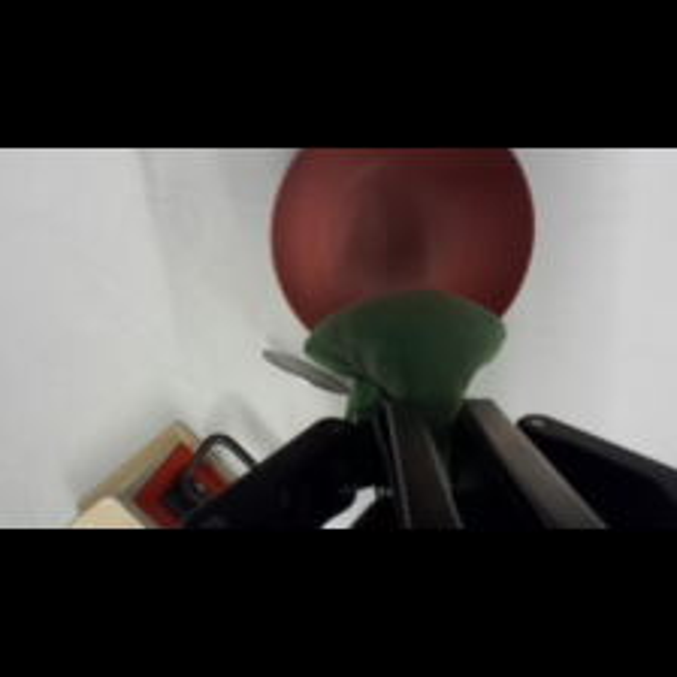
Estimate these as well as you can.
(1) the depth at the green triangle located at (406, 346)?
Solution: The green triangle located at (406, 346) sits 0.128 m from the camera.
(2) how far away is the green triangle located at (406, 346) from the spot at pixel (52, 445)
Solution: In the real scene, the spot at pixel (52, 445) and the green triangle located at (406, 346) are separated by 0.402 m, point to point.
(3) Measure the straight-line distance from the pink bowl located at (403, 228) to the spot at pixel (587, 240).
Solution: From the pink bowl located at (403, 228) to the spot at pixel (587, 240) it is 0.149 m.
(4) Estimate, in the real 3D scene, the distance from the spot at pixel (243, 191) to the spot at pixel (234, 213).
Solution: The spot at pixel (243, 191) and the spot at pixel (234, 213) sit about 0.018 m from each other.
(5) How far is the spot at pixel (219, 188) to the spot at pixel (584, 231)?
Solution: The spot at pixel (219, 188) and the spot at pixel (584, 231) are 0.295 m apart.
